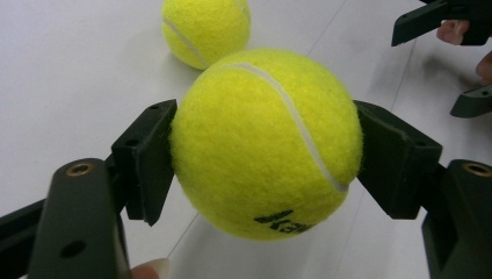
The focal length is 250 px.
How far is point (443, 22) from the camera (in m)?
0.225
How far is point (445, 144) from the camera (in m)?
0.222
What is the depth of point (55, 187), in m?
0.064
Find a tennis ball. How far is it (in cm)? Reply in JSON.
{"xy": [265, 137], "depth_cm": 7.2}
